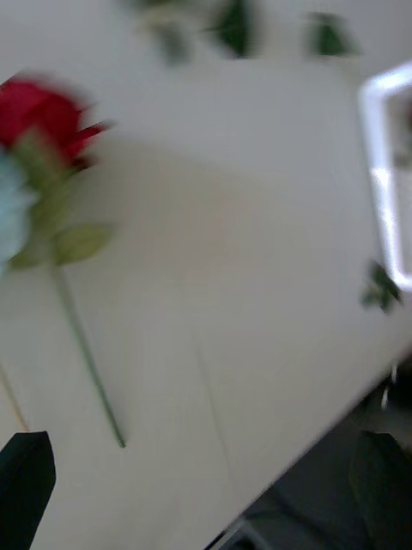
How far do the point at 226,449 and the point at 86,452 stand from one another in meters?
0.186

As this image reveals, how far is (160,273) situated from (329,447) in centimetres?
43.3

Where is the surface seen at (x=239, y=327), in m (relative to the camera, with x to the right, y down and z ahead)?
(0.046, 0.068, 0.438)

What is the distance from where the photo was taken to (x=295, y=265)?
49.8 centimetres

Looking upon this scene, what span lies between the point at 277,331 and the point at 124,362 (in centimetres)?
22.9

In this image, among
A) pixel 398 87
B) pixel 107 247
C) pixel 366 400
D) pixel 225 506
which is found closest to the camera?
pixel 107 247

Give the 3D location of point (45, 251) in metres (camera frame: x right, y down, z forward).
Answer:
(-0.140, -0.021, 0.297)

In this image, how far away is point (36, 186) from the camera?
0.238 meters

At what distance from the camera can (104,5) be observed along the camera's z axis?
319mm

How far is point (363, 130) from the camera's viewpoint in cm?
58.8

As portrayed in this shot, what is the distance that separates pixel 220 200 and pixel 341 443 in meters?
0.469

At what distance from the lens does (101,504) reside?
34.0cm

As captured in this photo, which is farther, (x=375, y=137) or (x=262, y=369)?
(x=375, y=137)

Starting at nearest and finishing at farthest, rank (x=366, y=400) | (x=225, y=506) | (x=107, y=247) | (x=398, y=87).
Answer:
1. (x=107, y=247)
2. (x=225, y=506)
3. (x=398, y=87)
4. (x=366, y=400)

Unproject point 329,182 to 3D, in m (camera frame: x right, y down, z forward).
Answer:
(0.200, -0.148, 0.537)

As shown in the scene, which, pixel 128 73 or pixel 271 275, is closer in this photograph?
pixel 128 73

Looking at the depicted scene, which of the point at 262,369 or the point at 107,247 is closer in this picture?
the point at 107,247

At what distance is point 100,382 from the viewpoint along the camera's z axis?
0.334 m

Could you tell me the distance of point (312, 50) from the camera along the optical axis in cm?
49.9

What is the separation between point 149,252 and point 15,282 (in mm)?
130

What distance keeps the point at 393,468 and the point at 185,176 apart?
345mm

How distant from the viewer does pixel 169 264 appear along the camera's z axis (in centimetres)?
37.4

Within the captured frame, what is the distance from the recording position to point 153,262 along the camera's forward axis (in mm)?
362
